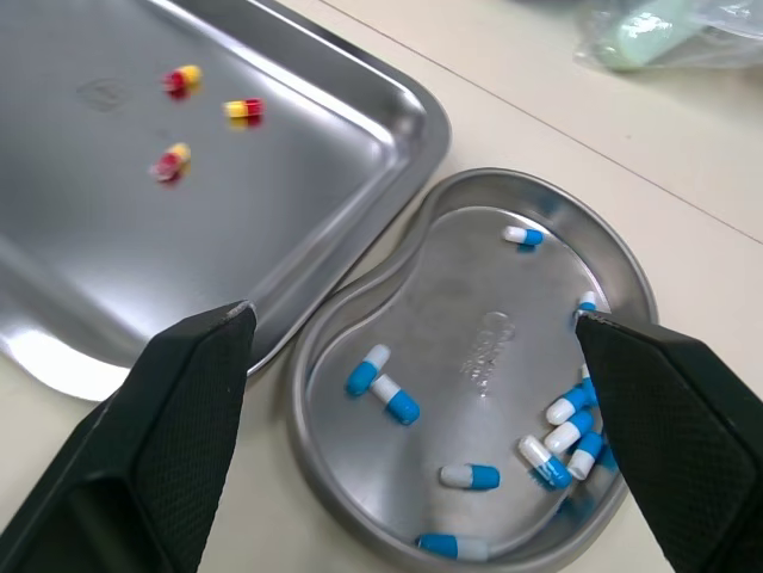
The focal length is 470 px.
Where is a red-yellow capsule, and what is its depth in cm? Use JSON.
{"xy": [186, 76], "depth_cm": 23.5}
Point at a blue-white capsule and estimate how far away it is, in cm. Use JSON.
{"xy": [361, 379], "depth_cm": 16.6}
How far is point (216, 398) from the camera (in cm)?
7.9
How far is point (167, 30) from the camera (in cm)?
25.8
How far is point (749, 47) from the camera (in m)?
0.324
